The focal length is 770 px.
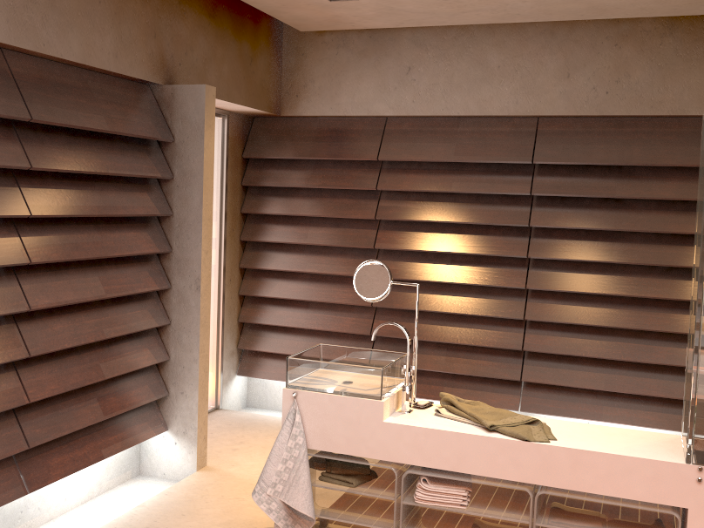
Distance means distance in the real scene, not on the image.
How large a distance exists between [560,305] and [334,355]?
185cm

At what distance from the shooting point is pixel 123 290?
12.1 feet

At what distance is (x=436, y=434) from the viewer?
9.45 feet

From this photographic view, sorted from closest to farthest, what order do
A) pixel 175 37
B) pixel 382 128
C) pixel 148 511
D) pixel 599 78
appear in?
pixel 148 511 < pixel 175 37 < pixel 599 78 < pixel 382 128

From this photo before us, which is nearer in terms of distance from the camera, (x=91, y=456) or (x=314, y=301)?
(x=91, y=456)

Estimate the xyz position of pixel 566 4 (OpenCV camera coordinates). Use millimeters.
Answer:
(1117, -1347, 3980)

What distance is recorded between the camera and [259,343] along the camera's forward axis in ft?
17.6

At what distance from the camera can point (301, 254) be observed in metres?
5.25

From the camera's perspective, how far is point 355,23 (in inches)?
182

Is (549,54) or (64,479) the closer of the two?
(64,479)

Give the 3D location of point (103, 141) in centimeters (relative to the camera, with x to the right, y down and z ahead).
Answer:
(-115, -57, 359)

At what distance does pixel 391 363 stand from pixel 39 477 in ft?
5.13

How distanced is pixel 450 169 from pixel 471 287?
0.76m

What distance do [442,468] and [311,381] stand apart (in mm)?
605

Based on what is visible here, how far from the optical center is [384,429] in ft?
9.68

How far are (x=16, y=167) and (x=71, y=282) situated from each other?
60cm

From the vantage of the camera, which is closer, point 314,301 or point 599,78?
point 599,78

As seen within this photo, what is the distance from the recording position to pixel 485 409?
3022 millimetres

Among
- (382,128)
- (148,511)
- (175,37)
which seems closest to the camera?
(148,511)

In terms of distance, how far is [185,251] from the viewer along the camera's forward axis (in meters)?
4.01

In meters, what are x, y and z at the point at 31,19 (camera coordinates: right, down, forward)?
(-1.29, -0.99, 3.13)

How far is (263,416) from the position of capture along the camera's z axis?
16.9 ft

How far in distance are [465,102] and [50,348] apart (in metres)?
2.85
